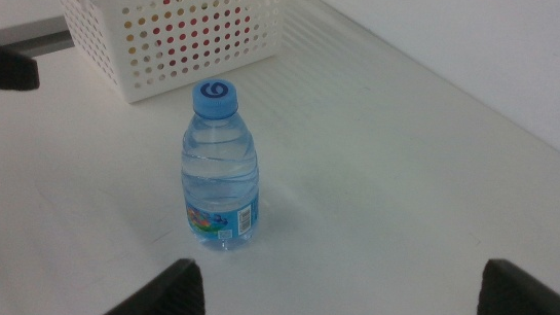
Input: Sideways distance, fingertips to the blue cap at (213, 94) (centimeters)? Round it.
Output: left by 8 centimeters
Input: Estimate how much forward motion is left before the fingertips draw level with the bottle at (220, 160). [centimeters] Round it.
Output: 24 centimeters
Input: gripper axis vs the bottle at (220, 160): inside 4 centimeters? (Y/N)
Output: N
Input: Compute the distance along the gripper's forward axis from the finger tips to the blue cap at (213, 94). [centimeters] Round it.
Output: 23 centimeters
